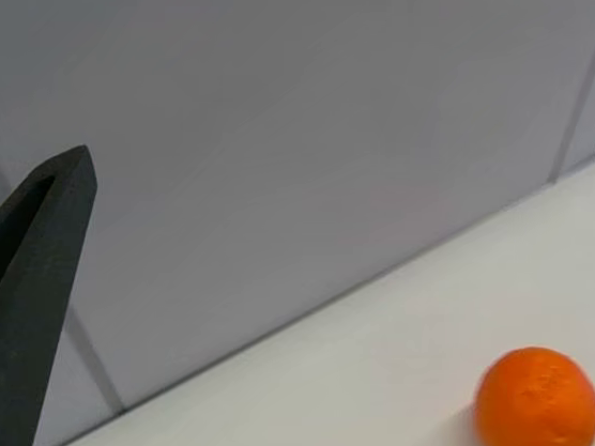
<question>If you measured from the camera, would pixel x=135, y=351 or pixel x=80, y=86 be closer?</question>
<answer>pixel x=80, y=86</answer>
<question>Estimate the true distance between pixel x=248, y=73 and pixel x=272, y=37. Measure in centimetres. No need to be exact.</question>
<answer>2 centimeters</answer>
<question>How do pixel x=272, y=37 and pixel x=313, y=287 compare, which is closer to the camera?</question>
<answer>pixel x=272, y=37</answer>
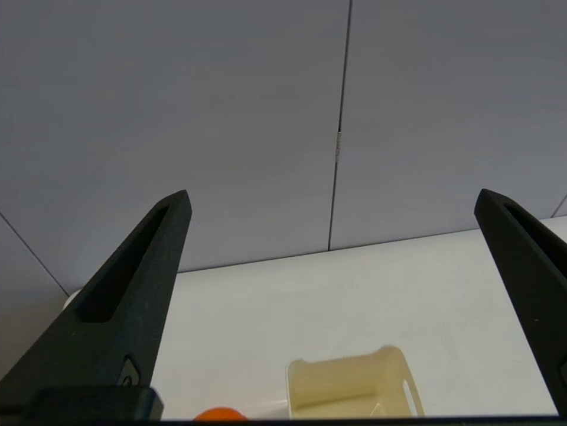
<question>If you measured from the camera, would pixel x=267, y=306 or pixel x=481, y=125 be closer?</question>
<answer>pixel x=481, y=125</answer>
<question>Estimate the true distance between pixel x=144, y=282 and pixel x=267, y=306. Measure in centimetres. No need to be exact.</question>
<answer>48 centimeters</answer>
<question>How do pixel x=144, y=282 and pixel x=336, y=180 compare, which is closer to the camera?</question>
<answer>pixel x=144, y=282</answer>
